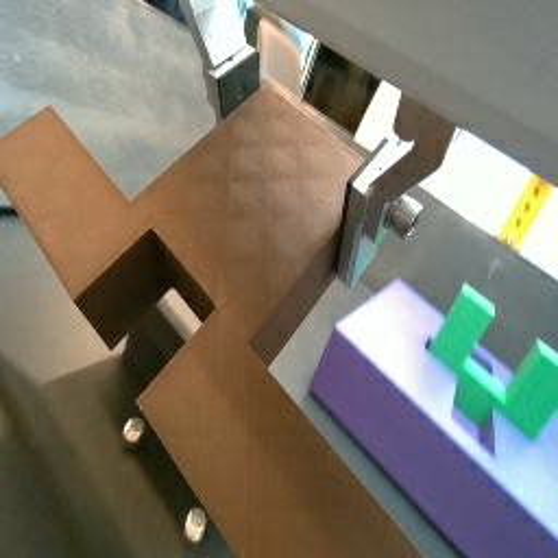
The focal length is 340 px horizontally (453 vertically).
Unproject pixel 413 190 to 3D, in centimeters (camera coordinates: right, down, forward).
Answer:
(22.2, -10.4, 53.7)

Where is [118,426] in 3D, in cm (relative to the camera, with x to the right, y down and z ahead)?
(-8.4, 6.1, 18.5)

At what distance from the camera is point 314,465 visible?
8.1cm

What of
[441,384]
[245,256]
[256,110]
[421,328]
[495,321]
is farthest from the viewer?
[495,321]

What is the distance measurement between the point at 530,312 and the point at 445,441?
0.33m

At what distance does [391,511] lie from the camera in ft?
0.80

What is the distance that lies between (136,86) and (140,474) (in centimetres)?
33.9

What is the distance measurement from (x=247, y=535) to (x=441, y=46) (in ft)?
0.28

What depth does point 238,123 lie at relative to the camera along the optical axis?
0.13m

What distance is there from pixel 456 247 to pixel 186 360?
512 mm

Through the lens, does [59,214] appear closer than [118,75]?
Yes

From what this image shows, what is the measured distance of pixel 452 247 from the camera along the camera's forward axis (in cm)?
50.8

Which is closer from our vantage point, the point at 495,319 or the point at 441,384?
the point at 441,384

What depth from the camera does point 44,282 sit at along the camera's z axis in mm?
242

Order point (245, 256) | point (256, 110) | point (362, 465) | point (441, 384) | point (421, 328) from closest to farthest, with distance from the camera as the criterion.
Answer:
1. point (245, 256)
2. point (256, 110)
3. point (362, 465)
4. point (441, 384)
5. point (421, 328)

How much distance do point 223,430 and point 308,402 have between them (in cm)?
21.2

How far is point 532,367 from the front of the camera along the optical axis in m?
0.29

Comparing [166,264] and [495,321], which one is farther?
[495,321]

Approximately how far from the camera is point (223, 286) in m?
0.10

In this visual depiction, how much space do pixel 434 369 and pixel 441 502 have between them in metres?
0.09

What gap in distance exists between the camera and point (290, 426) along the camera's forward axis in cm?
8.5

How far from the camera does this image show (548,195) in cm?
50.0

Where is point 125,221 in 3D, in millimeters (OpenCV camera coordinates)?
(-49, -14, 112)
